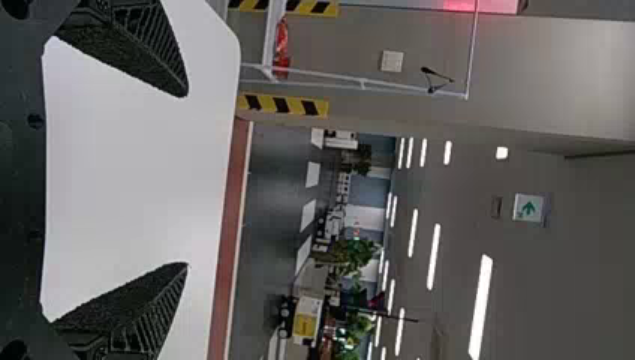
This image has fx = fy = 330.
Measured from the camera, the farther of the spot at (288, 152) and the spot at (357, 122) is the spot at (288, 152).
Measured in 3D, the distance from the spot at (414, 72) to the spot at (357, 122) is 0.48 m.
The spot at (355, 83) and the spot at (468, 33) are 0.72 m apart.
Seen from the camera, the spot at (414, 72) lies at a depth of 1.97 m.
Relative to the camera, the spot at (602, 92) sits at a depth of 1.82 m.
